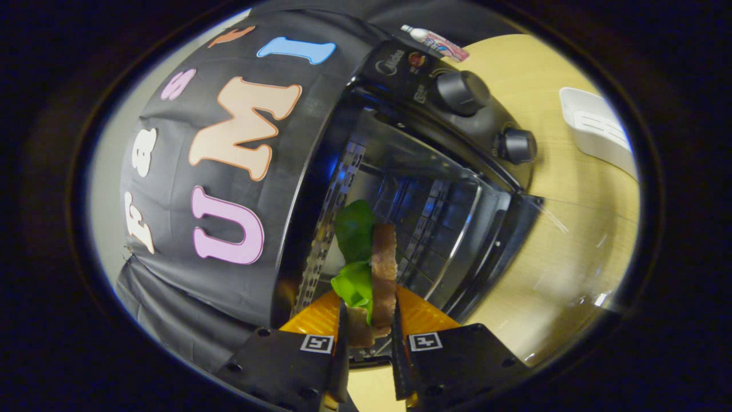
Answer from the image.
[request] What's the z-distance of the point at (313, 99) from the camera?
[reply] It's 452 millimetres away.
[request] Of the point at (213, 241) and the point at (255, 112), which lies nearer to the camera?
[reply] The point at (255, 112) is the nearer one.
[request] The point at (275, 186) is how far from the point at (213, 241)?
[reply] Just about 343 millimetres.
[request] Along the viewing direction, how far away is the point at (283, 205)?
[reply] About 531 millimetres from the camera.
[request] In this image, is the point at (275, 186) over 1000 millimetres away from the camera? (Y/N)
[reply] N
